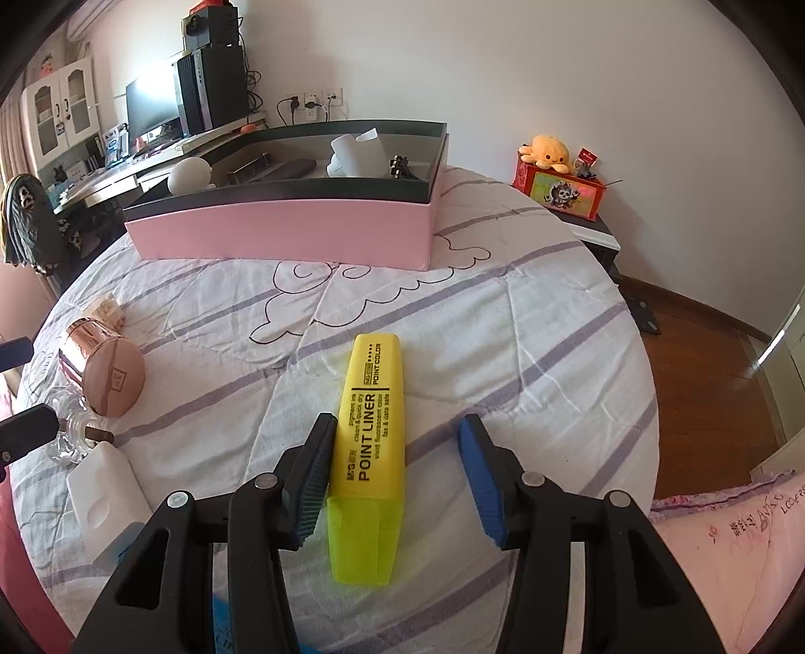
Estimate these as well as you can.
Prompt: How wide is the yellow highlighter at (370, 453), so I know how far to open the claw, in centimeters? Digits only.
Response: 2.3

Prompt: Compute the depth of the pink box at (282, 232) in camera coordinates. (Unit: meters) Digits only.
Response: 0.185

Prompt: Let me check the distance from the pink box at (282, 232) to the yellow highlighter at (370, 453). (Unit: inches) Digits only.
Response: 6.2

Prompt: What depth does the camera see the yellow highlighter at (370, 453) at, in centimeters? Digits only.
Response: 9.5

